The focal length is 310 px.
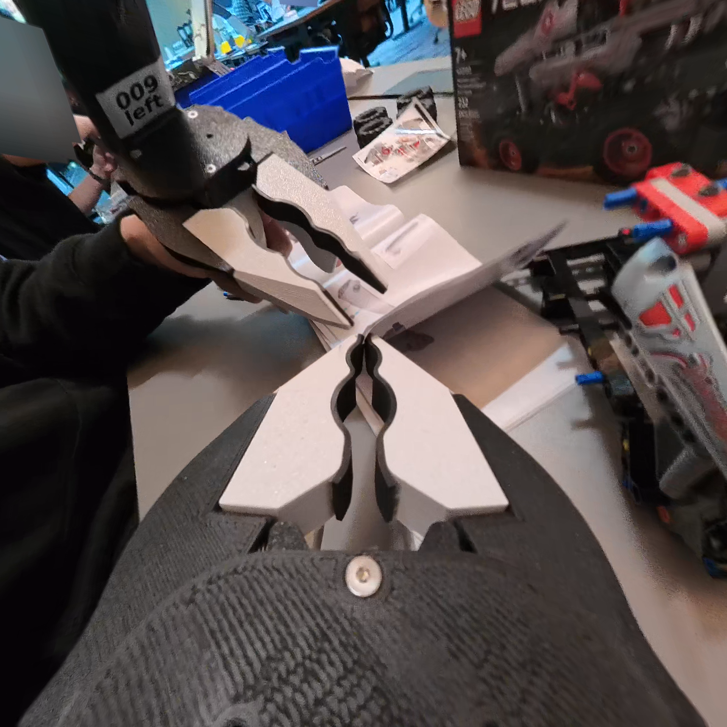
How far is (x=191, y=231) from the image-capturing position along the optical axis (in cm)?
16.0

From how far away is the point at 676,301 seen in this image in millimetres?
89

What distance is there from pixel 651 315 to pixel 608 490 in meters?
0.081

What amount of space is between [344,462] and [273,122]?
609 millimetres

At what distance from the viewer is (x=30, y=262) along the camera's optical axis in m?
0.290

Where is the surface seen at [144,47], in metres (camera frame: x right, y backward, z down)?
(-0.101, -0.140, -0.145)

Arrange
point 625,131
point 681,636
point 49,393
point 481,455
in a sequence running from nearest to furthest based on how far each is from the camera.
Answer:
point 481,455 → point 681,636 → point 625,131 → point 49,393

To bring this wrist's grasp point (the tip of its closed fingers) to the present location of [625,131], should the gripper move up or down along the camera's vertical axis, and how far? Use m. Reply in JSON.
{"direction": "up", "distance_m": 0.148}

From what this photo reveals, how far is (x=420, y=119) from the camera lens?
1.351ft

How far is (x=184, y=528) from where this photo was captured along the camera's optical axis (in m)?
0.060

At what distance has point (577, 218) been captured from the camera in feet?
0.770

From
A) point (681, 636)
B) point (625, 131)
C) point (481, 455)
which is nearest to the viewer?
point (481, 455)

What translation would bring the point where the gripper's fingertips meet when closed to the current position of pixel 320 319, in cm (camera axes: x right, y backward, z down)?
(-2.3, -0.9, -0.9)

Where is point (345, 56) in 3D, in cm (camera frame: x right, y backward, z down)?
(-19.0, -315.0, -316.9)

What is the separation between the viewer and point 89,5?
0.376ft

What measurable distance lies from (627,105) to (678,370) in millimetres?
229

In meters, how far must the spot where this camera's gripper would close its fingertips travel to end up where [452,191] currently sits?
0.249

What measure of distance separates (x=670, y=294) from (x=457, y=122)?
317 mm

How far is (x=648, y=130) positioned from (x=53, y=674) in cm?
52.7

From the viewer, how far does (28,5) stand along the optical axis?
0.106m

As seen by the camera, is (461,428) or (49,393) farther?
(49,393)

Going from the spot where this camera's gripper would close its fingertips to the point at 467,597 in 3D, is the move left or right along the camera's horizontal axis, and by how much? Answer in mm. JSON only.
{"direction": "right", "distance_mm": 16}

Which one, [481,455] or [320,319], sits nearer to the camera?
[481,455]

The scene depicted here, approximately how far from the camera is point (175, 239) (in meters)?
0.159

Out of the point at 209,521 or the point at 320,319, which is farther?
the point at 320,319

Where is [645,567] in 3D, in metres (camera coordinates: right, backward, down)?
(0.107, -0.115, 0.077)

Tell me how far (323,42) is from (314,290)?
426.2 centimetres
